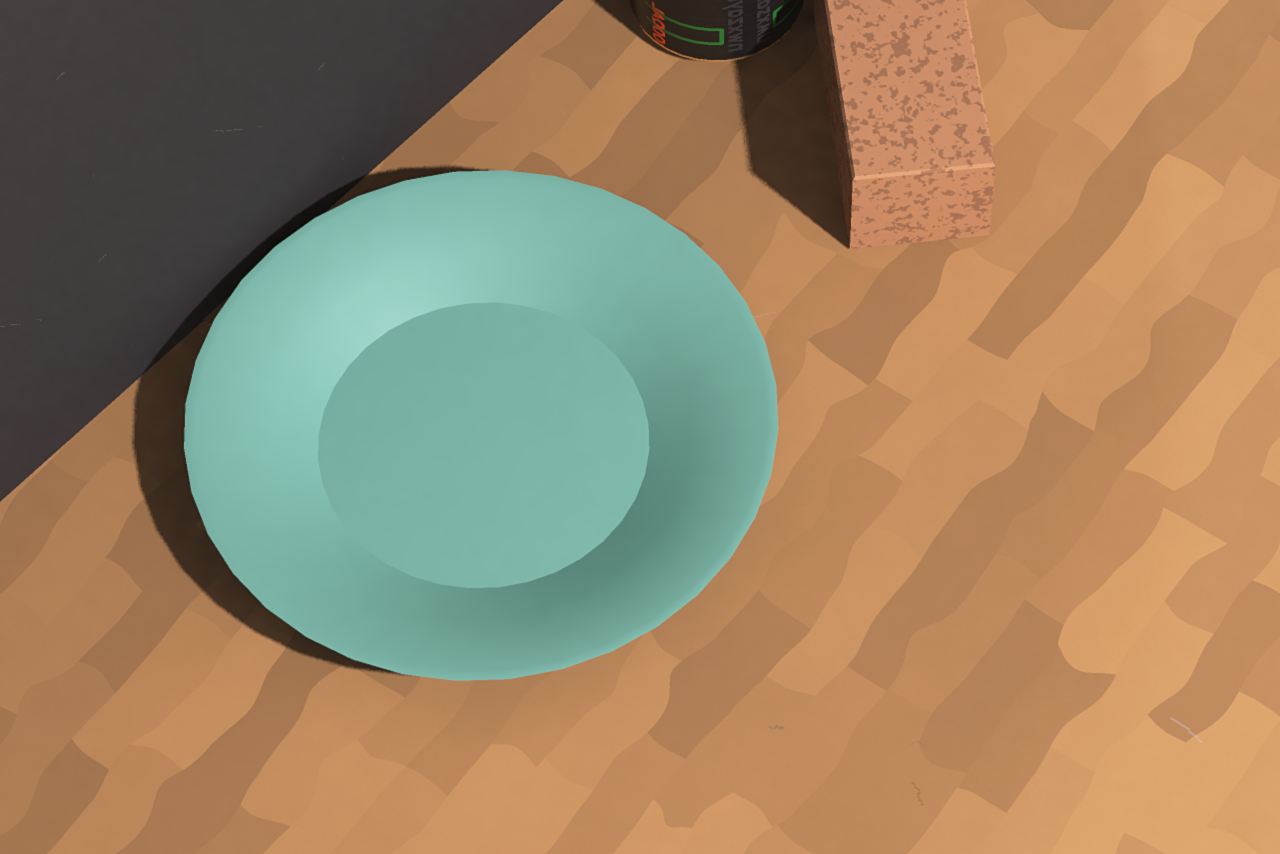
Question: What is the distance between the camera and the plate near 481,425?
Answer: 121.3 cm

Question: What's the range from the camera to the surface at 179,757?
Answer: 116.6 cm

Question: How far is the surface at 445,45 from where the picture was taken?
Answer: 125.2 cm

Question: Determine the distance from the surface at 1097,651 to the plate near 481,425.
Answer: 18.5 cm

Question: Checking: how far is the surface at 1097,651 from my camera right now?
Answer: 117.7 cm

